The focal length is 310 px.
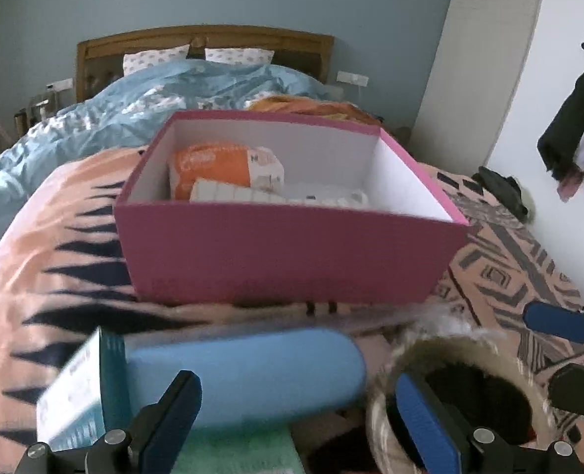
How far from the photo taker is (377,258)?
25.4 cm

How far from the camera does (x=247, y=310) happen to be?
252 mm

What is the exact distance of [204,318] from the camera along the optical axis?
24.1 centimetres

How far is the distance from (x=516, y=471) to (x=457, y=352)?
17.2cm

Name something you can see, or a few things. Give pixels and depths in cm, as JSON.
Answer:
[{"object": "pink box", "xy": [293, 253], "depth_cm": 23.8}, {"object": "blue case", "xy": [244, 381], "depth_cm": 15.0}]

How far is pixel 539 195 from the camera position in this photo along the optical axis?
4.037 ft

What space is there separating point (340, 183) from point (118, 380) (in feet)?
1.370

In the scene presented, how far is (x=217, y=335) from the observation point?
8.53 inches

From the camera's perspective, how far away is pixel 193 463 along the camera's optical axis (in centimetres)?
12.4

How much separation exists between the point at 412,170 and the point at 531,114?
1603mm

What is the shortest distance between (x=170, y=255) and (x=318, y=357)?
0.135m

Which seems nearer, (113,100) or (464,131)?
(113,100)

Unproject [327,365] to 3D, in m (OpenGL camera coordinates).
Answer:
(0.021, -0.074, -0.166)

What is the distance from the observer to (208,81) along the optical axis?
4.682 ft

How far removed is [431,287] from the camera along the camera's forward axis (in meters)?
0.291

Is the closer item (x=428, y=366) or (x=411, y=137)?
(x=428, y=366)

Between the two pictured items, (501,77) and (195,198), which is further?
(501,77)

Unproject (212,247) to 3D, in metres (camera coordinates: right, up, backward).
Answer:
(-0.060, -0.007, -0.223)
